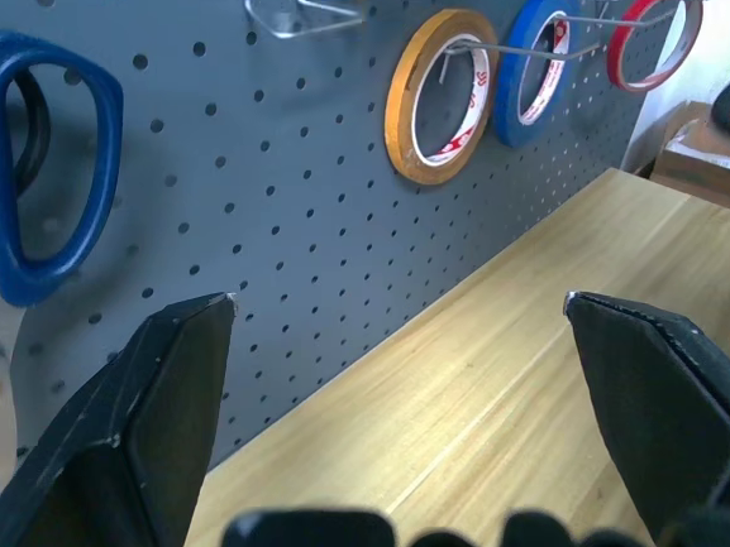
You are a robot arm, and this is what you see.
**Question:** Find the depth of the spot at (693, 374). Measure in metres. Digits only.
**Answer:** 0.071

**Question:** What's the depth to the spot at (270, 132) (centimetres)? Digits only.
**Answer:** 23.3

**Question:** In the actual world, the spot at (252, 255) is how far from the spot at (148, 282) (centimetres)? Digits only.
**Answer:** 5.6

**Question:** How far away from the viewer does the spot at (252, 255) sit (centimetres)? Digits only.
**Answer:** 26.3

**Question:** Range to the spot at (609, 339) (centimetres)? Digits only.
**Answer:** 9.2

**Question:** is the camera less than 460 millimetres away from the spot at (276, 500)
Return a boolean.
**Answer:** true

